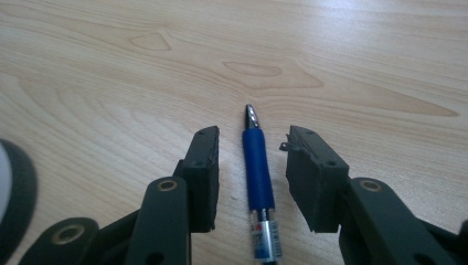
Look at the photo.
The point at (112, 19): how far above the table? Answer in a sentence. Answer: Relative to the table, the height of the point at (112, 19) is 0.0 inches.
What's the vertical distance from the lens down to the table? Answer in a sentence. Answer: The lens's height over the table is 4.7 inches.
